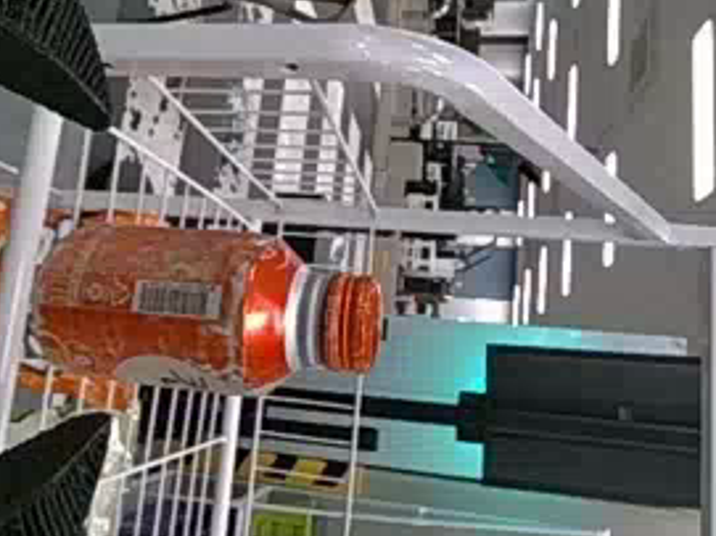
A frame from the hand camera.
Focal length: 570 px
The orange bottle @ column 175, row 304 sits 0.20 metres from the camera.
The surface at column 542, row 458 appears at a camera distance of 1.31 metres.
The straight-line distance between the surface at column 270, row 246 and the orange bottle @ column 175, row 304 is 0.04 metres.
